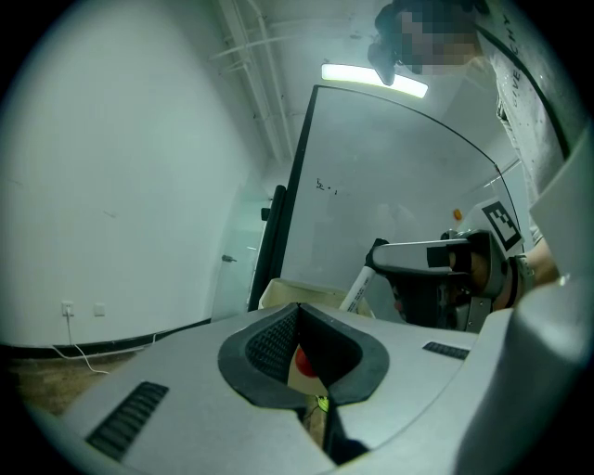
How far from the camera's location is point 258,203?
232.0 centimetres

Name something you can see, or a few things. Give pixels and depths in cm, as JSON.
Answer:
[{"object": "marker", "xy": [357, 290], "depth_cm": 13.9}, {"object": "beige box", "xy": [279, 294], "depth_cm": 16.3}]

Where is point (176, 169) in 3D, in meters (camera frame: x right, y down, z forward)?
(-1.091, -0.613, 0.971)

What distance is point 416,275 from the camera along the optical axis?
0.108 metres

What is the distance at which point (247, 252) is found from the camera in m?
1.978

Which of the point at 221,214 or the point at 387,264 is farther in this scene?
the point at 221,214

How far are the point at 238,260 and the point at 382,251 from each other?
1.985 meters

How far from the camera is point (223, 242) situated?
1757 millimetres

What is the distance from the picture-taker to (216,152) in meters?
1.381

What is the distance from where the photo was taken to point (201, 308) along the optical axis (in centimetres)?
146.3

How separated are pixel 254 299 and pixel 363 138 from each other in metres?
0.441

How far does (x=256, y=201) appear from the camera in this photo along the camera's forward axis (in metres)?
2.287

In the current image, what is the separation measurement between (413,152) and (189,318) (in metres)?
2.249

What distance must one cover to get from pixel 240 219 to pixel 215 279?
93.2cm

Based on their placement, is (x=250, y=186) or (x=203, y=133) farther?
(x=250, y=186)

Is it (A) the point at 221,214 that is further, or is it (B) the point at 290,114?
(B) the point at 290,114

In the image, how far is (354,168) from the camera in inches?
10.90

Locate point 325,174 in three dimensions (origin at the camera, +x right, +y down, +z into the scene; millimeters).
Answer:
(59, -127, 272)
